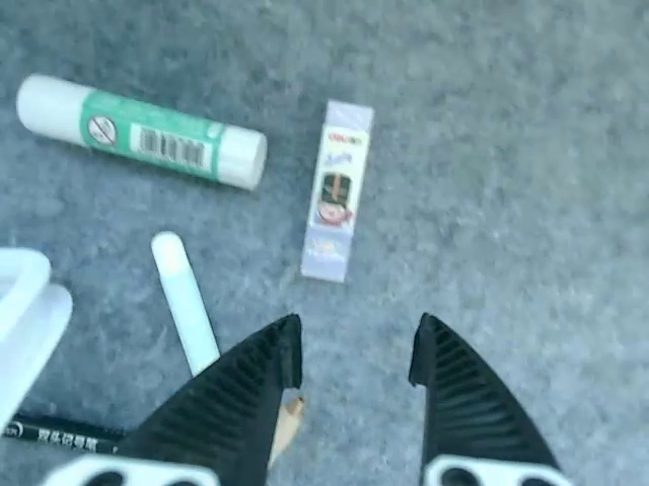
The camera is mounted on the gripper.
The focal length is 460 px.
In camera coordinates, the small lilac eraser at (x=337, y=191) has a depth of 6.3 inches.
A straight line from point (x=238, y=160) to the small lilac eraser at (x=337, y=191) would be 1.4 inches long.
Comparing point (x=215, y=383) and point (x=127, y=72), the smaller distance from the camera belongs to point (x=215, y=383).
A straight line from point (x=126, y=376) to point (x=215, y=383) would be 4.5 inches long.
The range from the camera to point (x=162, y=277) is 6.9 inches.
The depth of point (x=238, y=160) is 6.3 inches.
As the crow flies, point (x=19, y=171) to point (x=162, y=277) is 2.9 inches.
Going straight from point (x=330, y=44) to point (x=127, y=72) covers 3.0 inches.
